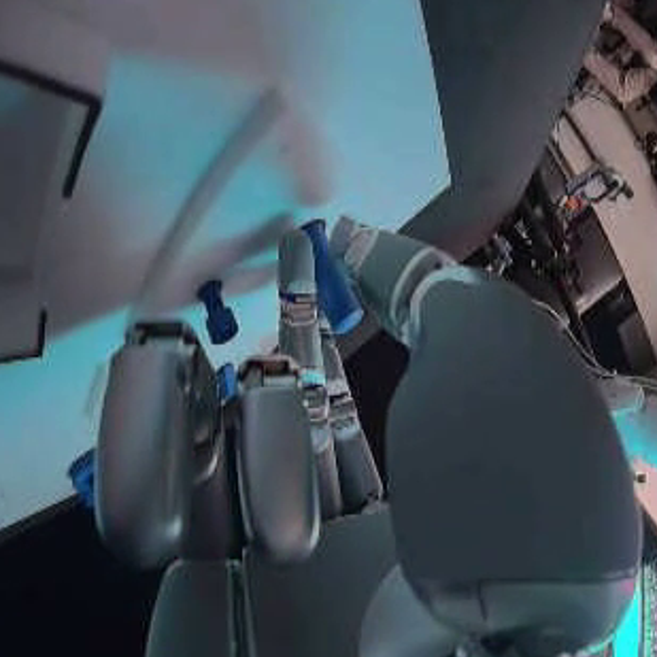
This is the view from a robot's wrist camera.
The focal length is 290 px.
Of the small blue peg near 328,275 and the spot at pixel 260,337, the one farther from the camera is the spot at pixel 260,337.
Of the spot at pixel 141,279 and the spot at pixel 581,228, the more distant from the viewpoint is the spot at pixel 581,228.
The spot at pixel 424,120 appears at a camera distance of 12.6 cm.
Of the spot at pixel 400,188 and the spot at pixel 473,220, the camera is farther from the spot at pixel 473,220.
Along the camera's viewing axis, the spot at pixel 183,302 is 12.8 cm out.
